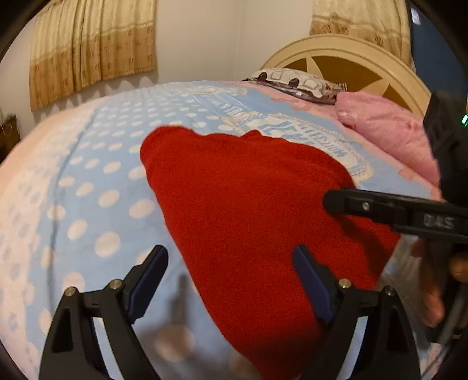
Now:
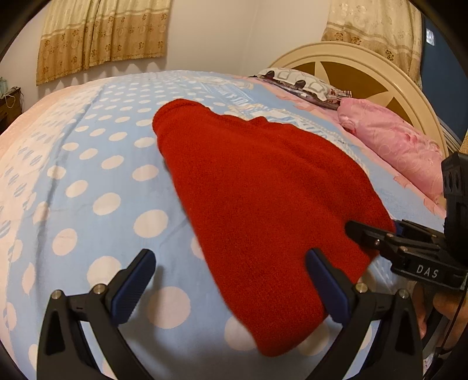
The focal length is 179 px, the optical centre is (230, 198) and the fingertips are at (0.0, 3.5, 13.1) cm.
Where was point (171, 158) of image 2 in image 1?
[161, 192]
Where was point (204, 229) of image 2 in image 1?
[196, 265]
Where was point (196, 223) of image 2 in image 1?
[188, 259]
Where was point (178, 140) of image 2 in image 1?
[166, 171]
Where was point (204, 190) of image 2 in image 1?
[196, 223]
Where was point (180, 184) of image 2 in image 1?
[171, 219]
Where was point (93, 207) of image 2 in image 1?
[95, 249]
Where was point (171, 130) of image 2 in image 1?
[158, 161]
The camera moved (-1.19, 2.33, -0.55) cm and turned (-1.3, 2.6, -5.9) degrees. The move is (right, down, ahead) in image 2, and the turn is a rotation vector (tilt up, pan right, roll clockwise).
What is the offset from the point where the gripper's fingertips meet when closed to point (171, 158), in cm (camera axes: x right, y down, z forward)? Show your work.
Match in image 1: (161, 192)
Lens distortion: too large to triangulate
Estimated depth: about 15.8 cm
Right of the camera: about -5.5 cm
Down from the camera: about -3.8 cm
Offset = (right, down, depth) - fingertips = (-5.5, -3.8, 15.8) - (0.0, 3.5, 13.1) = (-5.5, -7.3, 2.7) cm
Is that point where the fingertips would close? no
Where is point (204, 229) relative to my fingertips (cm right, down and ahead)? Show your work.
Match in image 1: (196, 265)
Lens distortion: too large to triangulate
Estimated depth: about 12.0 cm
Right of the camera = (x - centre x) * depth / focal length = (204 - 230) * 12.0 / 179 = -1.7 cm
Down from the camera = (y - centre y) * depth / focal length = (229 - 198) * 12.0 / 179 = 2.1 cm
Offset = (right, down, depth) - fingertips = (-1.7, 2.1, 12.0) - (0.0, 3.5, 13.1) = (-1.7, -1.4, -1.1) cm
Is that point where the fingertips would close? maybe
